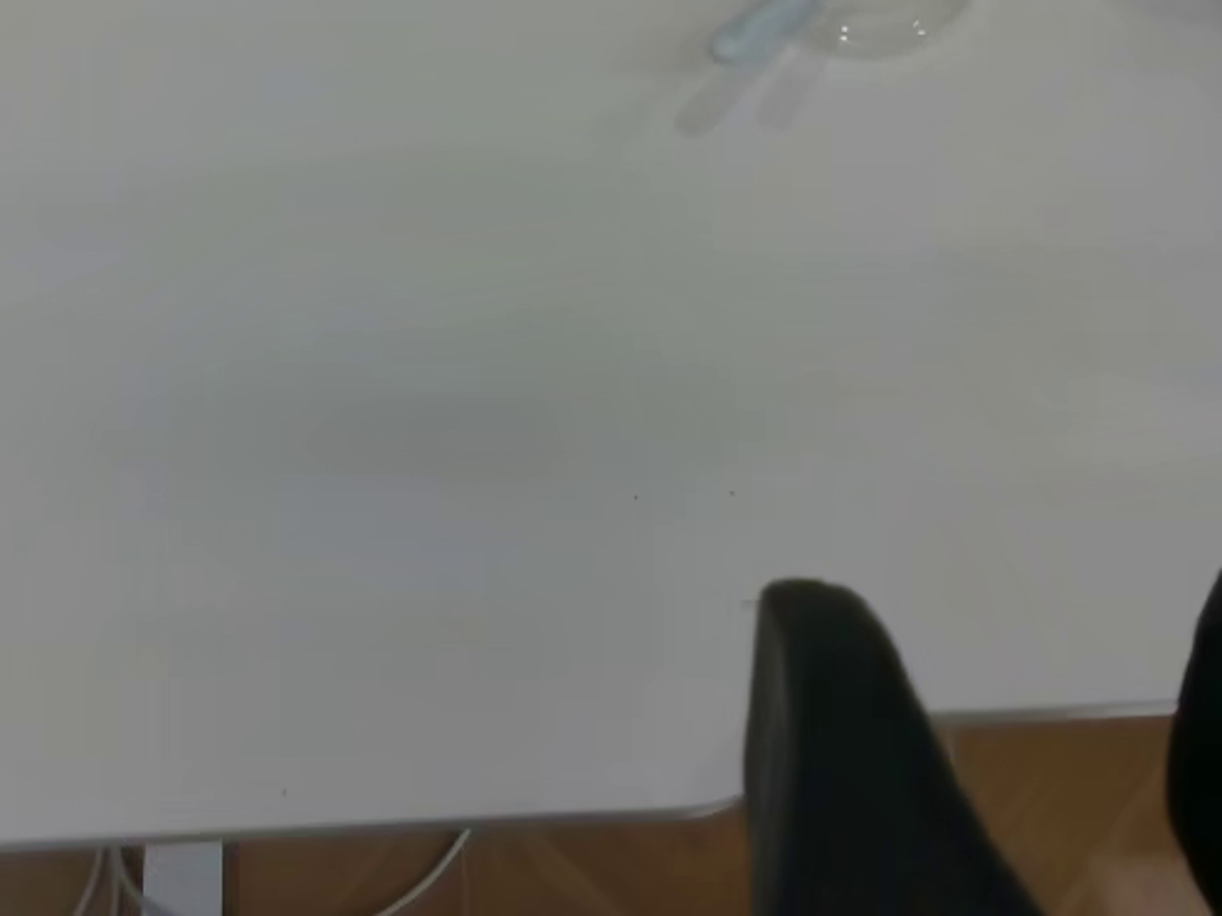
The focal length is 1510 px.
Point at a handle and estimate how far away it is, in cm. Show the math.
Position in the image: (764, 28)
Edges: (714, 58), (813, 2)
Apparent size = sqrt((813 - 714)^2 + (58 - 2)^2) = 114 px
True size ≈ 4.4 cm
Depth = focal length * true size / apparent size = 1510 * 4.4 / 114 = 58.3 cm
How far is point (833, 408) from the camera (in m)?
0.500
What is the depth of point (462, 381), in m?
0.504
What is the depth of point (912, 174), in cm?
53.7
